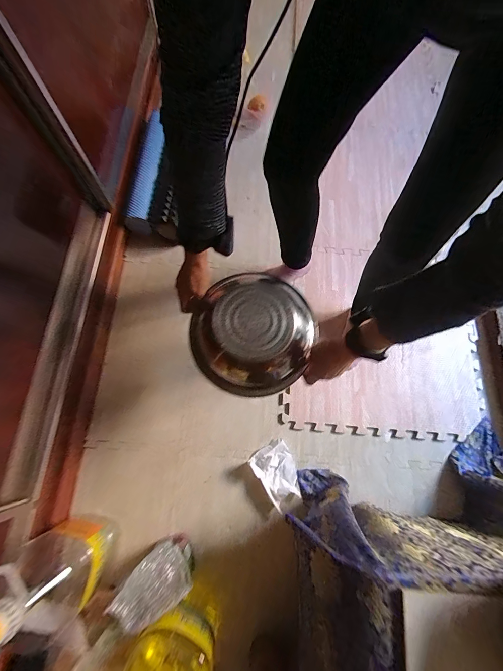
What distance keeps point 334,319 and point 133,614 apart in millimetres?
832

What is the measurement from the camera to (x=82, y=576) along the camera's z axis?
63.1 cm

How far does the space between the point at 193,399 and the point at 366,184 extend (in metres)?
0.958

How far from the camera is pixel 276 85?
2.693ft

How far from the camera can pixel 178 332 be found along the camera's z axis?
876 mm

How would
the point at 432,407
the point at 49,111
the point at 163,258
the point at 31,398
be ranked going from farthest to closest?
the point at 163,258, the point at 432,407, the point at 31,398, the point at 49,111

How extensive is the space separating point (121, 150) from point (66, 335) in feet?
1.911

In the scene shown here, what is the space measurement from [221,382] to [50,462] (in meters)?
0.470

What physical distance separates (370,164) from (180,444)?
1161mm

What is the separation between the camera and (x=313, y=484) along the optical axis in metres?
0.776

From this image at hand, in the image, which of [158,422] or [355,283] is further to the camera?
[355,283]

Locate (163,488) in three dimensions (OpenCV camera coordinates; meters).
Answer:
(-0.230, 0.398, 0.769)

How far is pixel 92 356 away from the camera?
31.68 inches

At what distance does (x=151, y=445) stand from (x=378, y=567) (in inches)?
22.81

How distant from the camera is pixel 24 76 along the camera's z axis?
0.521 m

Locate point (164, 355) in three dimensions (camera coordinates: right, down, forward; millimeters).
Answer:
(-254, 58, 857)

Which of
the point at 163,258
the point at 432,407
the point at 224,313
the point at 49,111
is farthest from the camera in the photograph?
the point at 163,258

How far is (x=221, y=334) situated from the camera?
0.502 meters

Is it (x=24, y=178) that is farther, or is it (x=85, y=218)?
(x=85, y=218)

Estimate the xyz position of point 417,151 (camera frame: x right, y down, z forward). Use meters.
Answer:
(0.619, -0.684, 1.097)

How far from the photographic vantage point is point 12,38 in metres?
0.480

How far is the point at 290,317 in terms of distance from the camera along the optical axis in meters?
0.512

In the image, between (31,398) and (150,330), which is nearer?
(31,398)
